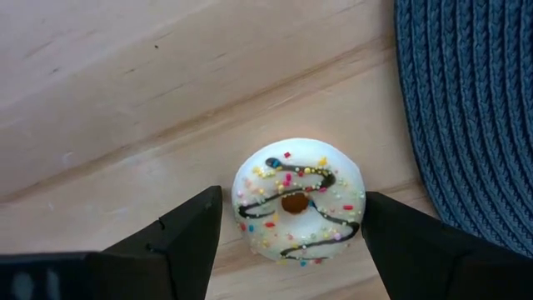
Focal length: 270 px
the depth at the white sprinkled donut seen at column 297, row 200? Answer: 98 mm
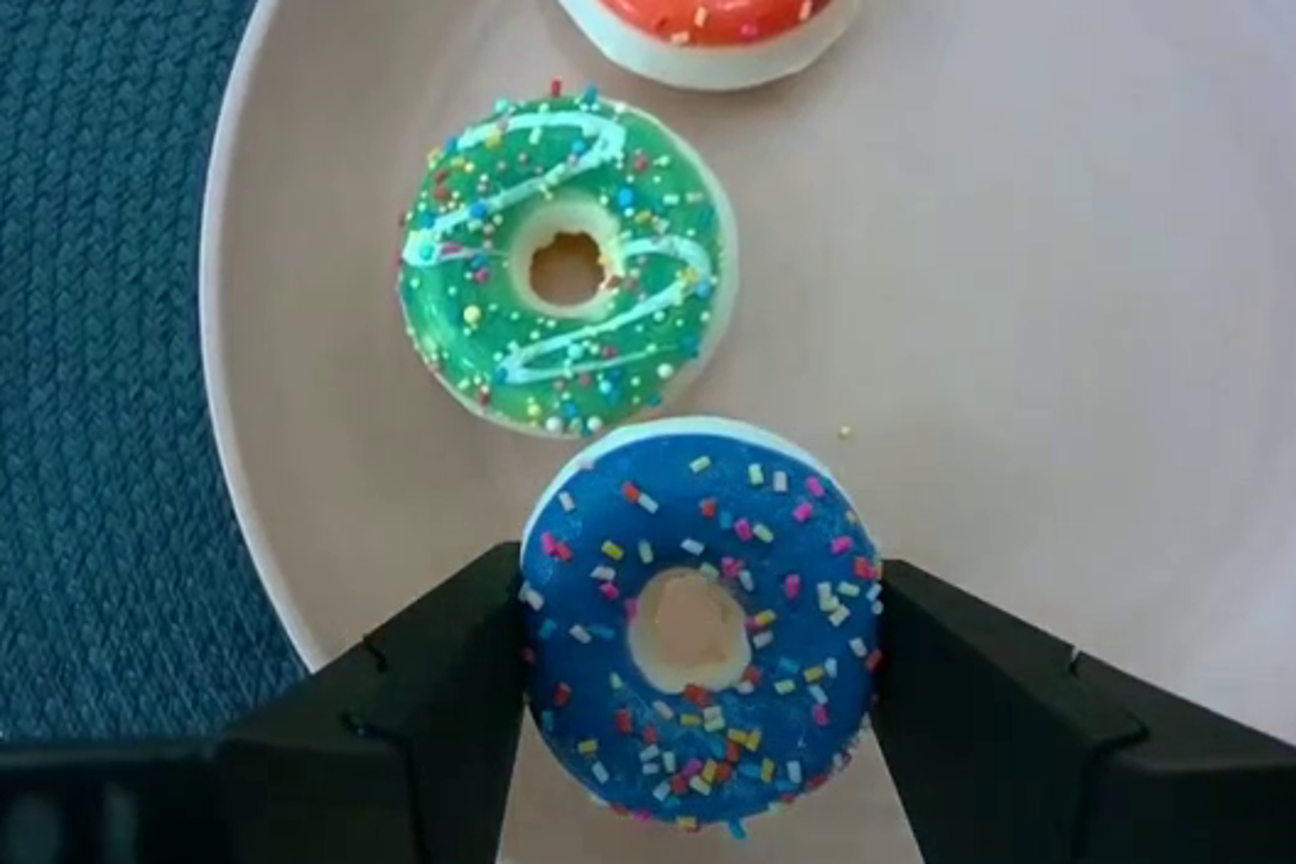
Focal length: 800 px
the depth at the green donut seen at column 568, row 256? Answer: 115 mm
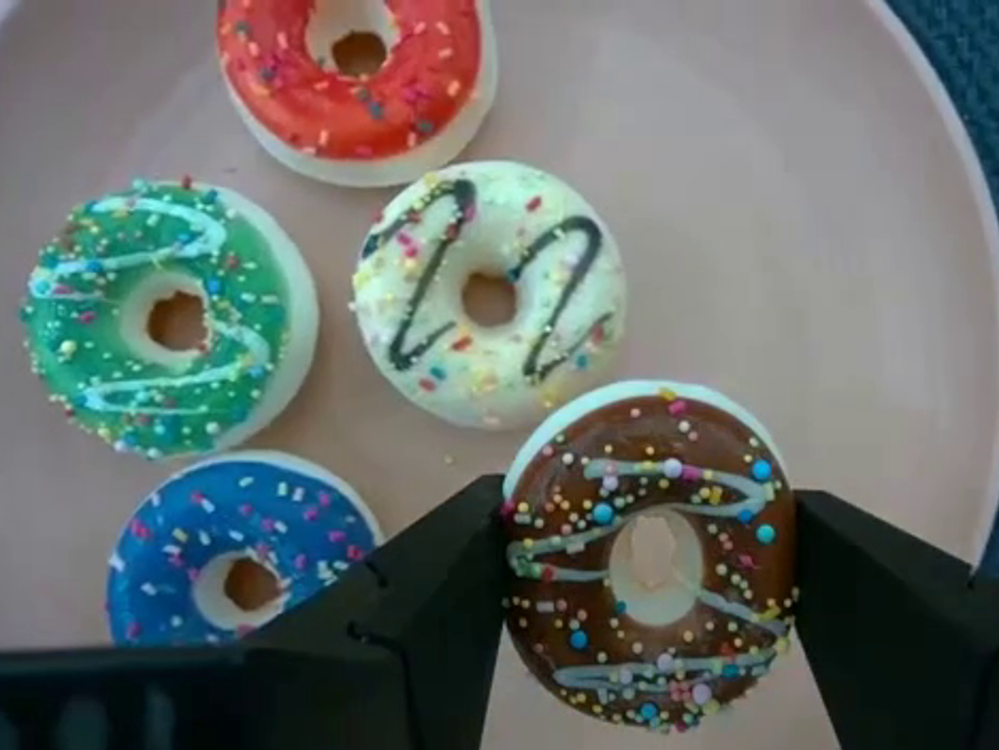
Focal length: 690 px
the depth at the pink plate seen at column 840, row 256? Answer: 139 mm
